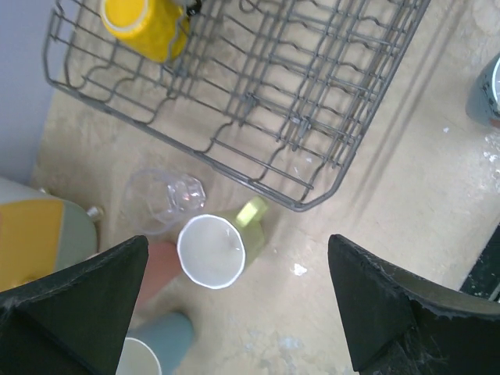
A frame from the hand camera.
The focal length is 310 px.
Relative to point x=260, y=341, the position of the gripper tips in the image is higher.
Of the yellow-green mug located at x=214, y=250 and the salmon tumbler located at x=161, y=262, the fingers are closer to the yellow-green mug.
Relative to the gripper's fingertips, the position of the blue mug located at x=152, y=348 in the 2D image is lower.
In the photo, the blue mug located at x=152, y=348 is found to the left of the gripper.
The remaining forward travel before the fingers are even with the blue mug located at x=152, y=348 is 0.029 meters.
